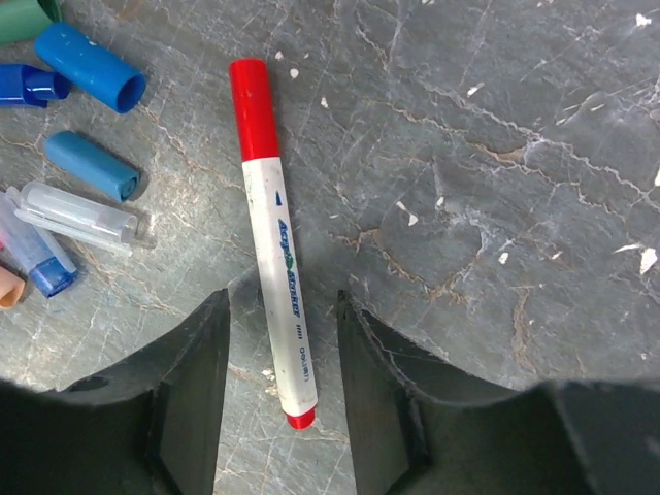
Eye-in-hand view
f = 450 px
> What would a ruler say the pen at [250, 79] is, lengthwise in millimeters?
I make the pen at [250, 79] about 121 millimeters.
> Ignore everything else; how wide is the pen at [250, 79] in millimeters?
Probably around 12 millimeters.
